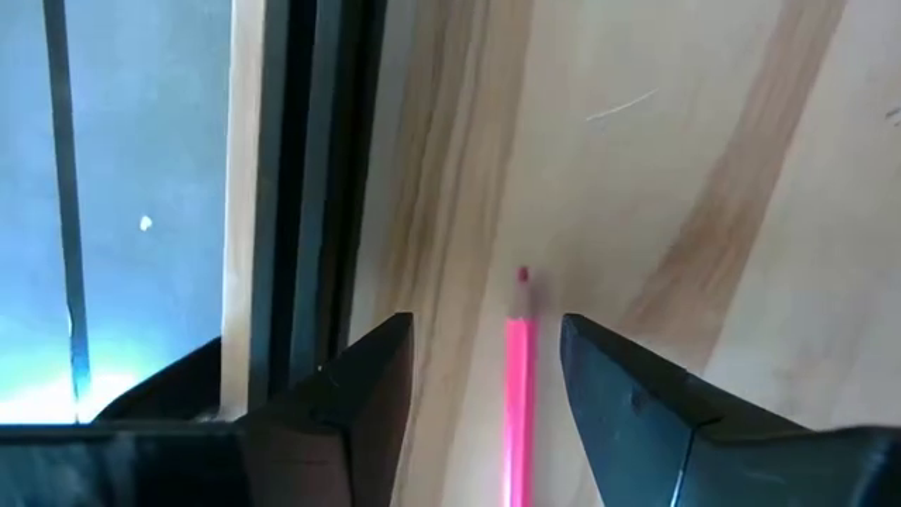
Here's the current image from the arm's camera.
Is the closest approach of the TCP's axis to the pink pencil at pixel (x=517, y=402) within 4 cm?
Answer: Yes
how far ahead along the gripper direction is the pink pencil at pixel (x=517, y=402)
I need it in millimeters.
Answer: 7 mm
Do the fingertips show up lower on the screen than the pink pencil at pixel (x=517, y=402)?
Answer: No
